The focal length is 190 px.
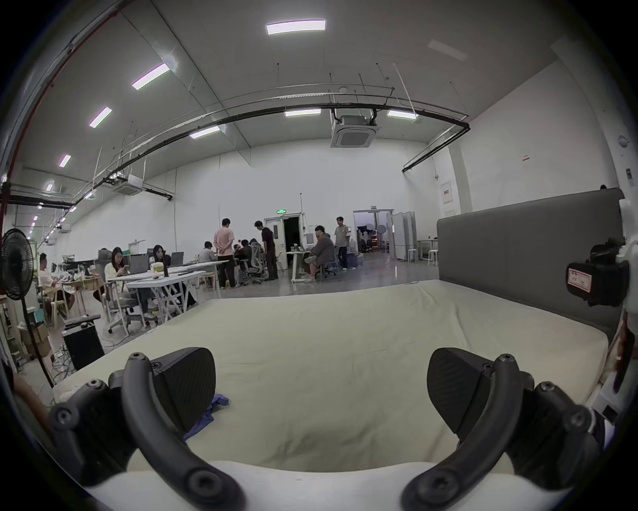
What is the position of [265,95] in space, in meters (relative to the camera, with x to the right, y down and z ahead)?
(-1.536, -4.535, 3.950)

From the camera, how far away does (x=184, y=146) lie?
5.42m

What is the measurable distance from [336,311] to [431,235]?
8.14 m

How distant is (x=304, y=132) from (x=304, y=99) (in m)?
2.08

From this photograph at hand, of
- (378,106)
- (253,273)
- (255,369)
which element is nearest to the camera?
(255,369)

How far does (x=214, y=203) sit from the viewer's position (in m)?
6.98

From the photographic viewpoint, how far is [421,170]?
7.24 m

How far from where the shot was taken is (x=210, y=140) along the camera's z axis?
5.64 m

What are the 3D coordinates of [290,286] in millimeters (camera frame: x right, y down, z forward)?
(-653, 691, 4282)

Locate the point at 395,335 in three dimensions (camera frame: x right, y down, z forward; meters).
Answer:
(0.298, 0.310, 0.665)

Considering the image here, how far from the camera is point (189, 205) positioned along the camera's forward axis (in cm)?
690.4

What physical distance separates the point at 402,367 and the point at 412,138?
30.838ft

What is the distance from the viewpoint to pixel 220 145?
20.199ft

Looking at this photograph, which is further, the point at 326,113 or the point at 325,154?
the point at 325,154

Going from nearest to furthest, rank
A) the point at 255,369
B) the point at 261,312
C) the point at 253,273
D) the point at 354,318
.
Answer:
the point at 255,369, the point at 354,318, the point at 261,312, the point at 253,273

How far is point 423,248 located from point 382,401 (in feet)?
24.18

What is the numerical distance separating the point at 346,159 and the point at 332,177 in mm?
1040

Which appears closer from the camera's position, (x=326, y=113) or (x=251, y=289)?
(x=251, y=289)

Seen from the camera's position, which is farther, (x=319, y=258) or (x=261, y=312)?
(x=319, y=258)

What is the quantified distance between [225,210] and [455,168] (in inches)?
380.02

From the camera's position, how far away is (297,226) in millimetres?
7271

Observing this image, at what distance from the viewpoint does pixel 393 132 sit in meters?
6.46

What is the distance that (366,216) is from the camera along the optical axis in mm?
7742
